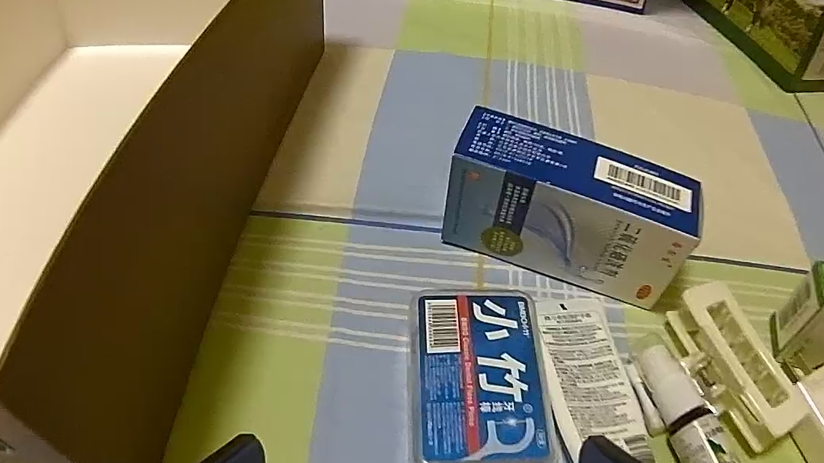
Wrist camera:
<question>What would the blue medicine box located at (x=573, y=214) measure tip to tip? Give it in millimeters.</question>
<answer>Around 119 millimeters, longest side.</answer>
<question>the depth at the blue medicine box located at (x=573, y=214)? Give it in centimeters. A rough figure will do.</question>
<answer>That's 26 centimeters.</answer>
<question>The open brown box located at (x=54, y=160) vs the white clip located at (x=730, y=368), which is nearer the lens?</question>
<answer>That would be the white clip.</answer>
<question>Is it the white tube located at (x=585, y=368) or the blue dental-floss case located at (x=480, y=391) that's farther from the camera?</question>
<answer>The white tube, it's more distant.</answer>
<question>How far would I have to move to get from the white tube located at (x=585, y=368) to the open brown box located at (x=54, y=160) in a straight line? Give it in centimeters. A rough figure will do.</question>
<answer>I get 35 centimeters.</answer>
